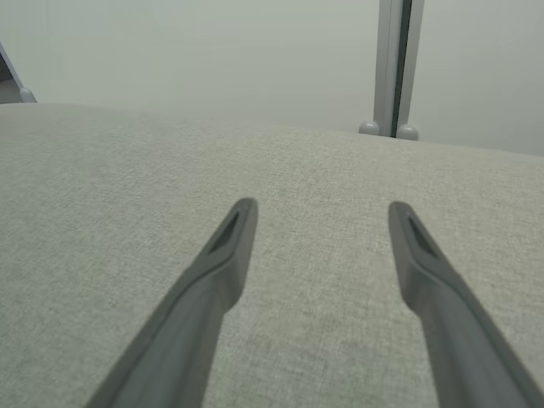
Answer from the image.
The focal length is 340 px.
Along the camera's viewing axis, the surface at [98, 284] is 0.199 m out.
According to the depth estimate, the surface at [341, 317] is 0.159 m from the camera.
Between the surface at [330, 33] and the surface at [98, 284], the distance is 0.501 m.
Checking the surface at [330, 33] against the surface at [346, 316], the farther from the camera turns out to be the surface at [330, 33].
